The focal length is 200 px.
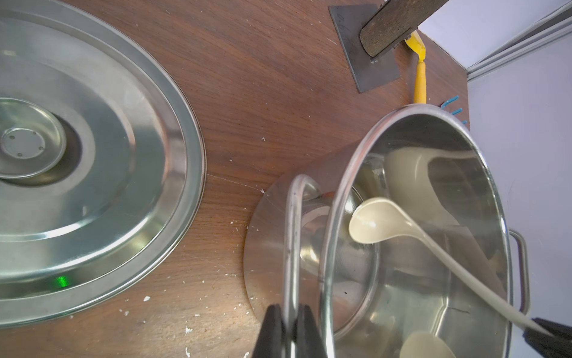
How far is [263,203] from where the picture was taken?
26.9cm

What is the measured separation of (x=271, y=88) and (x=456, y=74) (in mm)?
708

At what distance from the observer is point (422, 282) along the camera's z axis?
0.915 feet

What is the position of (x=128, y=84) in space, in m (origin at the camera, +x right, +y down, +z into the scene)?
(-0.164, -0.091, 0.215)

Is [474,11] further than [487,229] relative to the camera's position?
Yes

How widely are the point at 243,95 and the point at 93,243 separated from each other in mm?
226

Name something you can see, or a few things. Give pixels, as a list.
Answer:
- stockpot handle [292,232]

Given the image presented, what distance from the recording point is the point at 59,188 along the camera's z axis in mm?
178

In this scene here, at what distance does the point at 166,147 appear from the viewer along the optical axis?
0.736ft

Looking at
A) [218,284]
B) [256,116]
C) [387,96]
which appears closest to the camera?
[218,284]

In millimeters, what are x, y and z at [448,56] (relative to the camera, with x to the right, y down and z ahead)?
(515, -362, 654)

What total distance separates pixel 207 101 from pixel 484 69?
34.57 inches

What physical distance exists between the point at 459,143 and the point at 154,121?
312 mm

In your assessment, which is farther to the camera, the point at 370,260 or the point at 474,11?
the point at 474,11

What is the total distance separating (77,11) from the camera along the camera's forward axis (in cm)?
20.5

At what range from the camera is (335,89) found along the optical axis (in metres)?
0.38

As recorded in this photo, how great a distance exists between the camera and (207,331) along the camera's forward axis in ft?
0.73

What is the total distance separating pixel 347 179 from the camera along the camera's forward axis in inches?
4.76
